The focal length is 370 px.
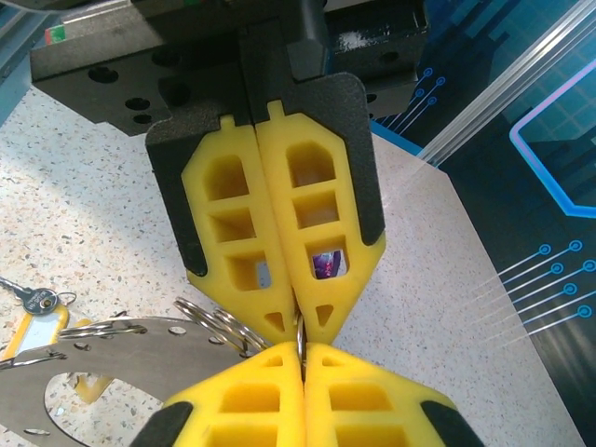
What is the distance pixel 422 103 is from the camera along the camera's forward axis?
751 millimetres

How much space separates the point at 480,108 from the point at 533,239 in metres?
0.296

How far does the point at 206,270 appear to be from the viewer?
0.304 ft

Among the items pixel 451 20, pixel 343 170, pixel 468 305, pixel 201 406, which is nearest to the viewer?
pixel 201 406

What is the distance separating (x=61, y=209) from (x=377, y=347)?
0.305 m

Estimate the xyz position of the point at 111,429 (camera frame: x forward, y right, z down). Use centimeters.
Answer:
(20.7, -10.8, 11.6)

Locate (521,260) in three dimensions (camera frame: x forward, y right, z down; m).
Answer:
(0.615, 0.378, 0.056)

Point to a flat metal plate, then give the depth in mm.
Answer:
(102,354), 120 mm

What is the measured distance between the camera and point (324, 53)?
0.275 feet

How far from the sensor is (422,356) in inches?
15.58

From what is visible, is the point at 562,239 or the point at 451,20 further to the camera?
the point at 451,20

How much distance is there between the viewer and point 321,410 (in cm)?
6.1

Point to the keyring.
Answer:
(300,335)

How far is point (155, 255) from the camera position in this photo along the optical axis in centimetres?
28.8

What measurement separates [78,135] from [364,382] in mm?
337

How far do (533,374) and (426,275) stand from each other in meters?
0.206

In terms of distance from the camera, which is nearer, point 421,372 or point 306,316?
point 306,316

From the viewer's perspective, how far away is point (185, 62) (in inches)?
3.55

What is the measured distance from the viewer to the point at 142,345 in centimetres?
11.7
